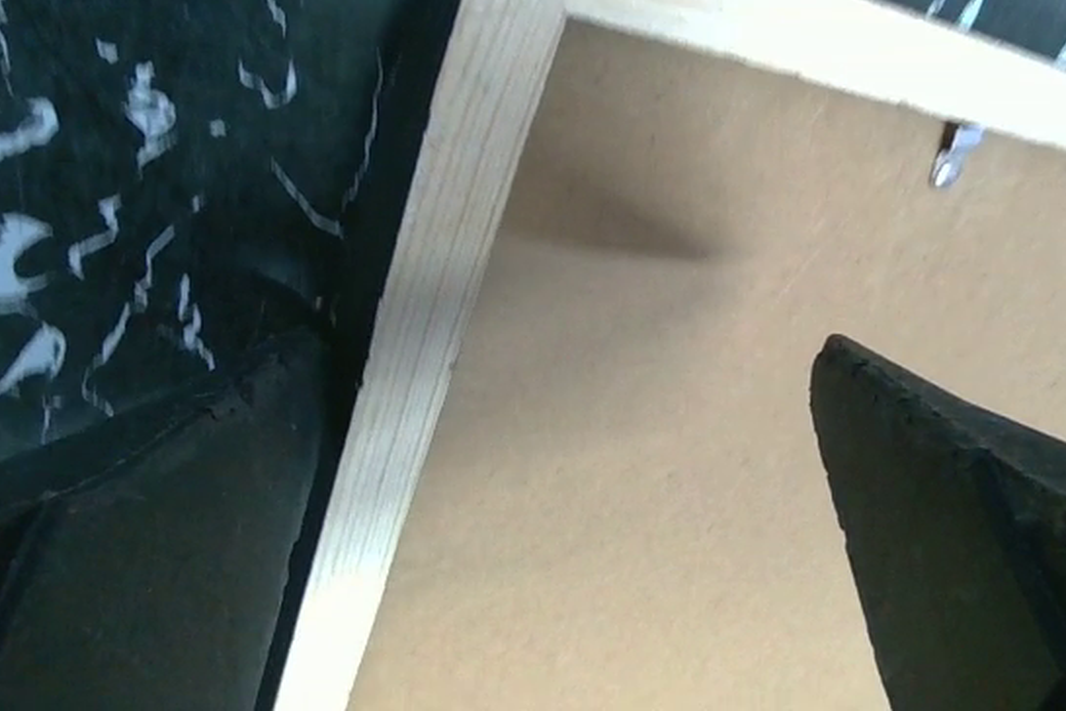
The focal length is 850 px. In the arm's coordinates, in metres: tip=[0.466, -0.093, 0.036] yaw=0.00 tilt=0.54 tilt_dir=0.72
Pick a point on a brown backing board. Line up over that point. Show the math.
Brown backing board: at (623, 575)
Spot straight below the gripper: (540, 311)
Gap right in the image ~ 0.021 m
Gap up in the image ~ -0.087 m
Image right, in the arm's axes = (cos(yaw), sin(yaw)) = (cos(0.00), sin(0.00)) = (1.000, 0.000)
Image up, in the arm's axes = (-sin(yaw), cos(yaw)) = (0.000, 1.000)
Move = gap right * image right + gap up * image up = 0.021 * (1.000, 0.000) + (-0.087) * (0.000, 1.000) = (0.021, -0.087) m
Target = tip + move = (0.466, -0.093) + (0.021, -0.087) = (0.487, -0.180) m
Length of the move = sqrt(0.021**2 + (-0.087)**2) = 0.089 m
Lined up already (within 0.02 m)? 0.089 >= 0.02, so no
